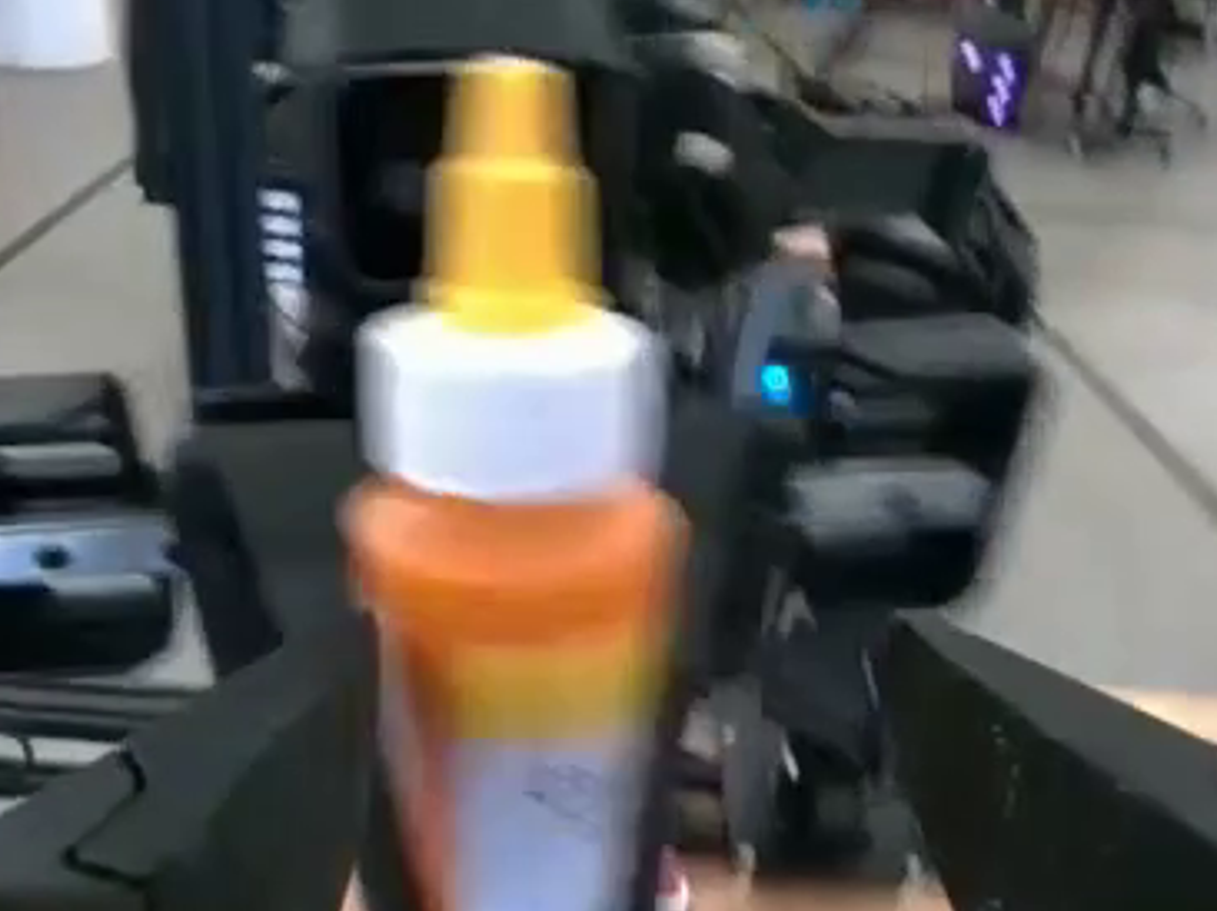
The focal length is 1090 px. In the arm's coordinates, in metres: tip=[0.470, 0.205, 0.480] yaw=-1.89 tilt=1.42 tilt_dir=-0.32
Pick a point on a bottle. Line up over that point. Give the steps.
Bottle: pixel (510, 620)
Going straight down, the gripper lands at: (619, 899)
Error right in the picture ≈ -0.014 m
Error up in the picture ≈ 0.003 m
Picture right, in the arm's axes = (cos(yaw), sin(yaw)) = (cos(-1.89), sin(-1.89)) = (-0.314, -0.949)
Picture up, in the arm's axes = (-sin(yaw), cos(yaw)) = (0.949, -0.314)
Move = error right × picture right + error up × picture up = -0.014 × (-0.314, -0.949) + 0.003 × (0.949, -0.314) = (0.007, 0.012) m
Goal = tip + move = (0.470, 0.205) + (0.007, 0.012) = (0.477, 0.217) m
Length of the move = √(0.007² + 0.012²) = 0.014 m
Lined up to begin with (within 0.02 m)? 0.014 < 0.02, so yes
